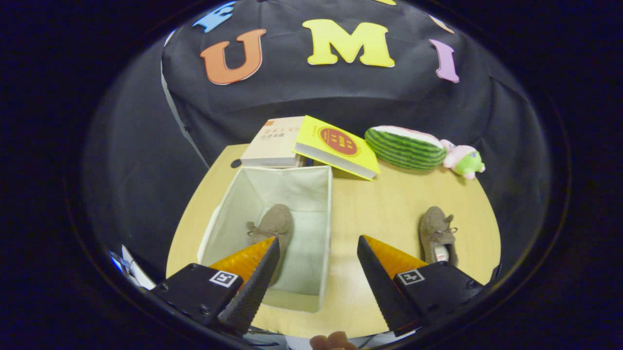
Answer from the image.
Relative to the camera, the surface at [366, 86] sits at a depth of 20 inches.
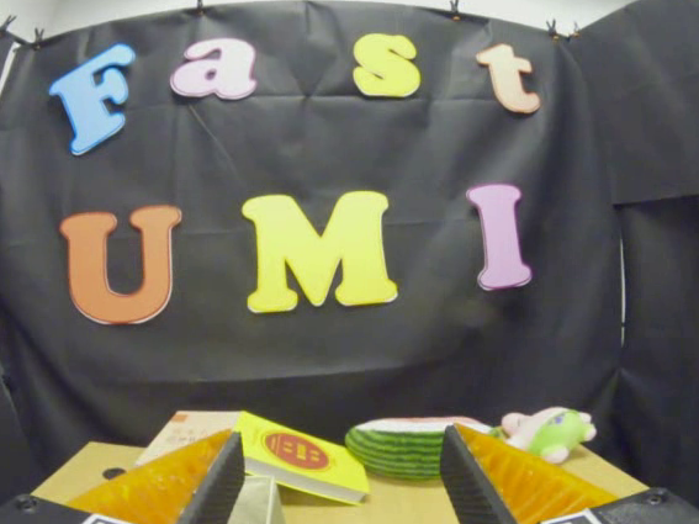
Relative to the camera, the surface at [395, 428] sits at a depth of 26 inches.
